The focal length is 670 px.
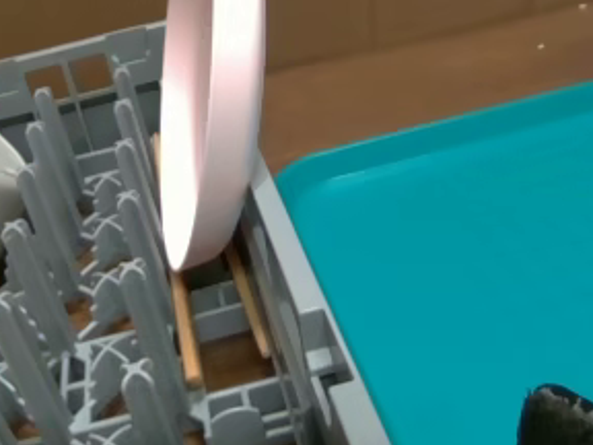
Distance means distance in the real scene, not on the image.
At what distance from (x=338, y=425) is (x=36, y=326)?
213mm

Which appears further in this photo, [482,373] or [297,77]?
[297,77]

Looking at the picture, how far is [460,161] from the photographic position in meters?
0.44

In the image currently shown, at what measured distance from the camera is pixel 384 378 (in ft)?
1.02

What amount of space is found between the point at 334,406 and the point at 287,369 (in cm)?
9.1

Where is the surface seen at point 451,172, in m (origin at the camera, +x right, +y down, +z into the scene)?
(0.095, -0.032, 0.434)

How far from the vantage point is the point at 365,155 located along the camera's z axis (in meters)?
0.45

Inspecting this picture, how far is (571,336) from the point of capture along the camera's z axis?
0.32 m

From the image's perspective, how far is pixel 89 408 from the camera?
293 millimetres

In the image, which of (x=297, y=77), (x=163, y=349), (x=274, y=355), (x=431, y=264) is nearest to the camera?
(x=163, y=349)

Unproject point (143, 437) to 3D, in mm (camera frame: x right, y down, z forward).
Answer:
(-49, 69, 214)

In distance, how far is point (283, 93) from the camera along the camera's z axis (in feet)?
1.89

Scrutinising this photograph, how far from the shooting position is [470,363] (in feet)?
1.03

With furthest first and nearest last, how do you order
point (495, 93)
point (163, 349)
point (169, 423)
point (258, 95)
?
point (495, 93), point (163, 349), point (258, 95), point (169, 423)

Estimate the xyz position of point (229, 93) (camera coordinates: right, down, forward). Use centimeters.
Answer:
(-2.5, -4.7, 23.9)

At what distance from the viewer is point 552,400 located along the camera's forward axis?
0.10 meters

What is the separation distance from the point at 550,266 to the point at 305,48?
0.33 m

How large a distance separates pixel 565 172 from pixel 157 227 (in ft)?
0.80

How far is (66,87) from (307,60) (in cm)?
23.8

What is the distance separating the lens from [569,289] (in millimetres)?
342

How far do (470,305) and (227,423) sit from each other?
138mm

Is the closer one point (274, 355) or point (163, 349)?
point (163, 349)

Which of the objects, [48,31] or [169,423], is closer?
[169,423]
